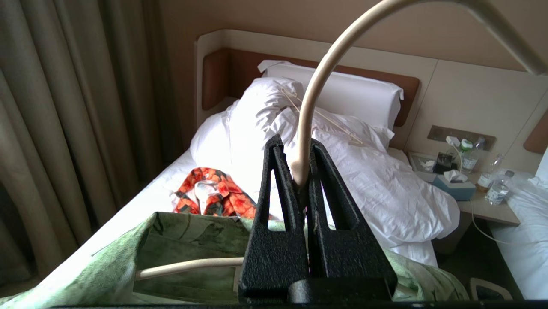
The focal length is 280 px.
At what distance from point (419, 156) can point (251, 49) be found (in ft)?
3.888

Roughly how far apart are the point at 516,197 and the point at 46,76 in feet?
7.987

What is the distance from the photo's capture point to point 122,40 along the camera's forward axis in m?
1.661

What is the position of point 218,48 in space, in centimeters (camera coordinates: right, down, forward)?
(-31.8, -59.9, 155.4)

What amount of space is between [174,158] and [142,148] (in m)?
0.327

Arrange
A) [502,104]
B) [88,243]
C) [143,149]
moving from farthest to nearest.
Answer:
[143,149], [502,104], [88,243]

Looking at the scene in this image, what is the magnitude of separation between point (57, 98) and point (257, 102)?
1091 millimetres

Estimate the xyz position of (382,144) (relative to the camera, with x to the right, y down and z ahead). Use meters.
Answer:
(0.552, -0.054, 1.404)

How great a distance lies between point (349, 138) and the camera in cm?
110.6

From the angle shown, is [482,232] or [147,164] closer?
[482,232]

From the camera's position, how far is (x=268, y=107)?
1045 mm

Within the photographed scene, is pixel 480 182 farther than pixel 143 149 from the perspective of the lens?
No

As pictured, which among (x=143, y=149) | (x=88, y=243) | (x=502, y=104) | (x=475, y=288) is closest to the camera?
(x=88, y=243)

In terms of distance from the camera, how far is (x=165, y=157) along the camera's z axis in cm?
211.6

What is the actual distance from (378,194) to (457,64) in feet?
3.225

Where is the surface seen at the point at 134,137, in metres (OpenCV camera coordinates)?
(-0.960, -0.120, 1.887)

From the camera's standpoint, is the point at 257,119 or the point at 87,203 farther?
the point at 87,203

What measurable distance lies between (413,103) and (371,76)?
12.57 inches

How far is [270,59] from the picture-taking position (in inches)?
60.37

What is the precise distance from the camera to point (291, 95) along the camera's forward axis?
1.143m

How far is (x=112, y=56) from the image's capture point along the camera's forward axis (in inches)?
66.47

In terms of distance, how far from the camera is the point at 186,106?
2.048 m

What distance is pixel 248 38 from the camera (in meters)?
1.537
